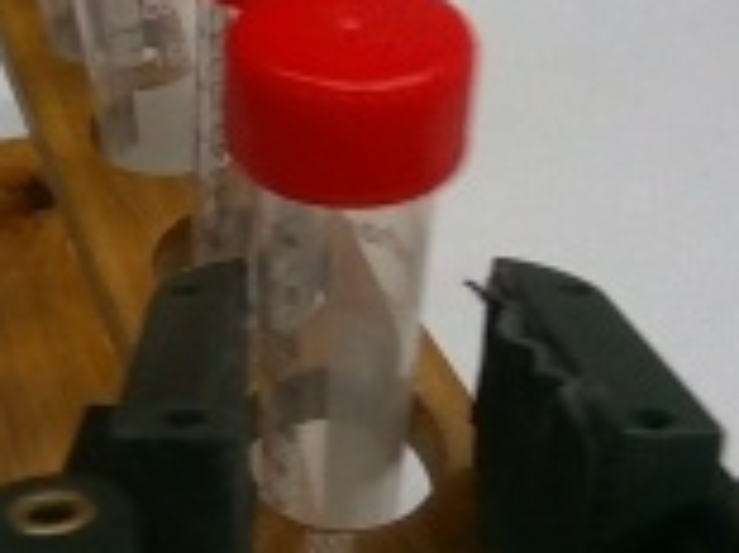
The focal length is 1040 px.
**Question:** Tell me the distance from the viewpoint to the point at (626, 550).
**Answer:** around 7.6 cm

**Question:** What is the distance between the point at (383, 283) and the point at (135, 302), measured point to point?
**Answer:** around 4.3 cm

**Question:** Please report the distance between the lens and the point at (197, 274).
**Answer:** around 9.5 cm

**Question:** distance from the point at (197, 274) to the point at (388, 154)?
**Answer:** around 2.4 cm

